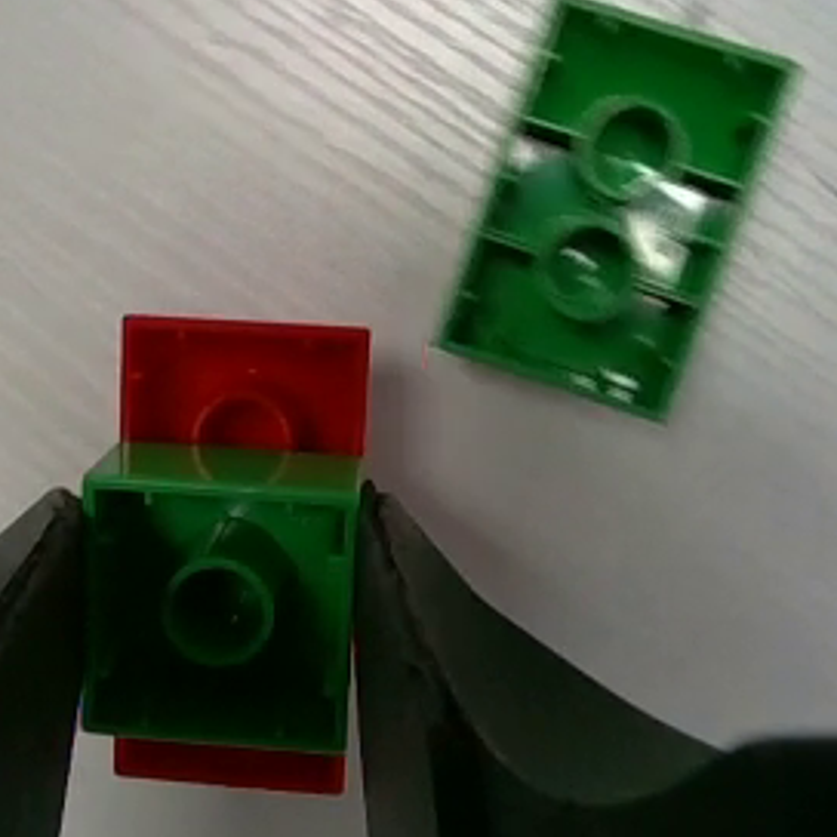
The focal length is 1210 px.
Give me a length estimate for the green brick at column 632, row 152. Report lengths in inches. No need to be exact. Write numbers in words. Two inches
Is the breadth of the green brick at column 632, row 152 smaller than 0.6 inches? No
